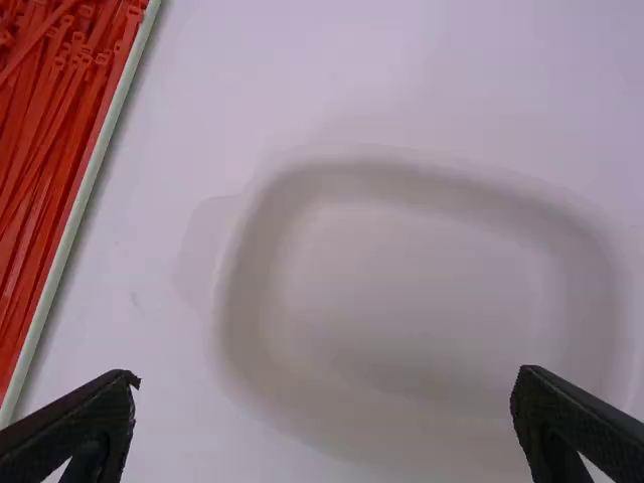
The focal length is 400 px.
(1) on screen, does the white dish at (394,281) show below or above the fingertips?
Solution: Above.
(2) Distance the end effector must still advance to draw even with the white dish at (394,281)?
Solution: 12.3 cm.
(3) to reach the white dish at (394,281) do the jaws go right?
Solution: Yes.
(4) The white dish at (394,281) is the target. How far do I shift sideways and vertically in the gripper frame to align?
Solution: Right: 3.9 cm / down: 4.3 cm.
